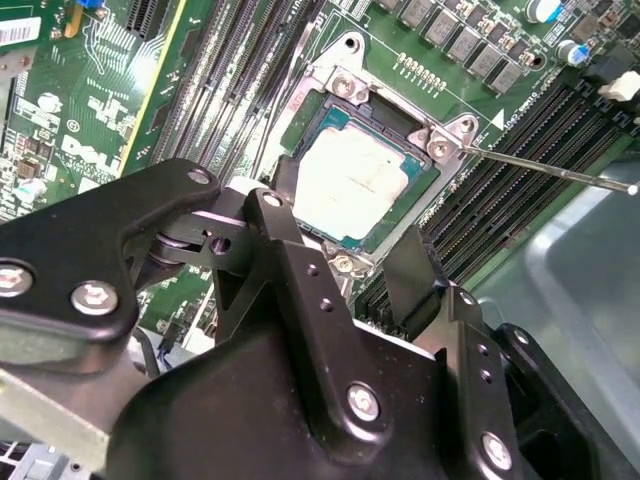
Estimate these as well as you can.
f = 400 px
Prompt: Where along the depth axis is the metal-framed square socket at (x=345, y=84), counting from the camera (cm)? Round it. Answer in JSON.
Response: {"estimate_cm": 15}

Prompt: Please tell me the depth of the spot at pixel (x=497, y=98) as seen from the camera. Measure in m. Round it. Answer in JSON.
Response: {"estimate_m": 0.16}

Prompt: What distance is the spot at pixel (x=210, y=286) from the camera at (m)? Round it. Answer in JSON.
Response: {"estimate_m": 0.21}

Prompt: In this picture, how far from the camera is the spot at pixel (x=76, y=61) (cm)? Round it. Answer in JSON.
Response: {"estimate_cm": 15}

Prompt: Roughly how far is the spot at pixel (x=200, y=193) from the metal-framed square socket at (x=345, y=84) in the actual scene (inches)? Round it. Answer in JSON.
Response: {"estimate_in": 3}

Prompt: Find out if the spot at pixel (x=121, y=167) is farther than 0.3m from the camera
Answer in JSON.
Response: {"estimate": false}

